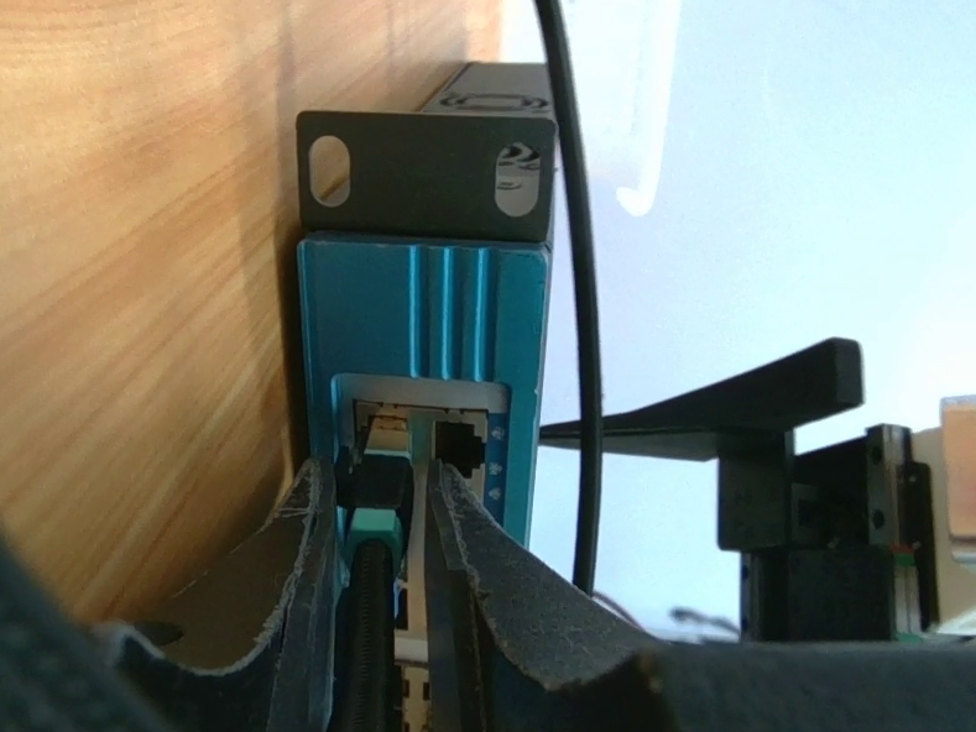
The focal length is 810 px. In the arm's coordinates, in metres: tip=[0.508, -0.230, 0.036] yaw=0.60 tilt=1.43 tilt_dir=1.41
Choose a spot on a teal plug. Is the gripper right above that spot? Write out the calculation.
Teal plug: pixel (375, 524)
Where the gripper would land: (390, 481)
Error right in the image ≈ -0.022 m
Error up in the image ≈ -0.002 m
Image right, in the arm's axes = (cos(yaw), sin(yaw)) = (cos(0.60), sin(0.60)) = (0.825, 0.565)
Image up, in the arm's axes = (-sin(yaw), cos(yaw)) = (-0.565, 0.825)
Move = error right × image right + error up × image up = -0.022 × (0.825, 0.565) + (-0.002) × (-0.565, 0.825) = (-0.017, -0.014) m
New position = tip + move = (0.508, -0.230) + (-0.017, -0.014) = (0.491, -0.244) m
Distance to move = √((-0.017)² + (-0.014)²) = 0.022 m
Lined up (within 0.02 m)? 0.022 ≥ 0.02, so no
